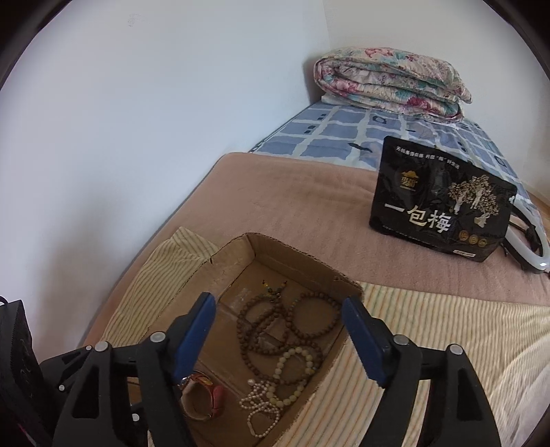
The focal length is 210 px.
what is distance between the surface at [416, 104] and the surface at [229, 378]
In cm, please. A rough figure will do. 110 centimetres
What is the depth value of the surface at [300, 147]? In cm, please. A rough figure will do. 56 centimetres
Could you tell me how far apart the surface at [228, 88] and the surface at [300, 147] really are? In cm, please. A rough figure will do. 26 centimetres
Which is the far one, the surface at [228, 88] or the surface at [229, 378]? the surface at [228, 88]
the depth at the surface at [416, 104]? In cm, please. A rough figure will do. 64 centimetres
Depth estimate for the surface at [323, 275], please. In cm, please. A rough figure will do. 23 centimetres
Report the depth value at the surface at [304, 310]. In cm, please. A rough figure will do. 25 centimetres
